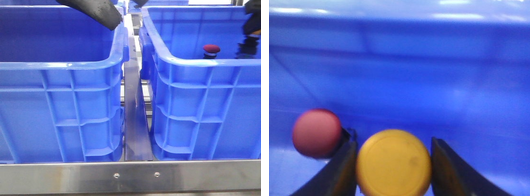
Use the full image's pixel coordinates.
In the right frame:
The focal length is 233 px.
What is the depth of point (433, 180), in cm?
10.8
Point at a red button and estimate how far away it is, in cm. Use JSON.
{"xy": [316, 132], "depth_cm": 17.9}
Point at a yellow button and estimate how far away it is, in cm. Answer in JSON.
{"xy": [394, 169], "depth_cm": 10.8}
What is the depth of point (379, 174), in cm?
10.6
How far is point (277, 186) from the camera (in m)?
0.233
